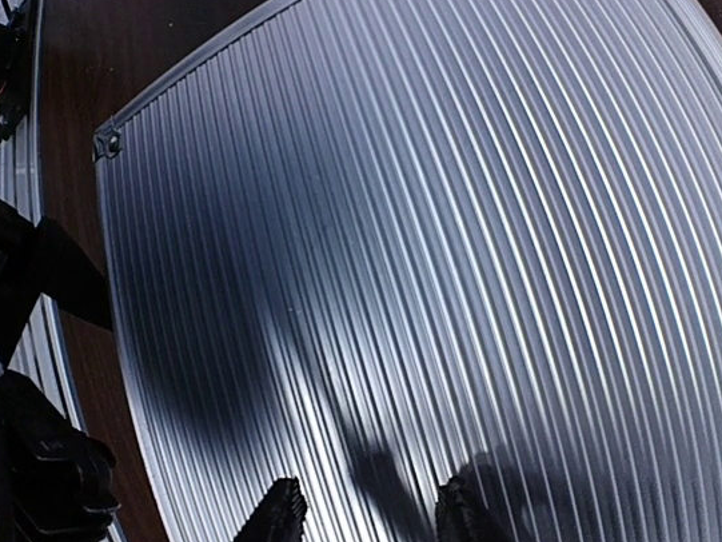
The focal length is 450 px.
pixel [542, 474] z-depth - 92mm
pixel [143, 208] z-depth - 145mm
pixel [339, 136] z-depth - 123mm
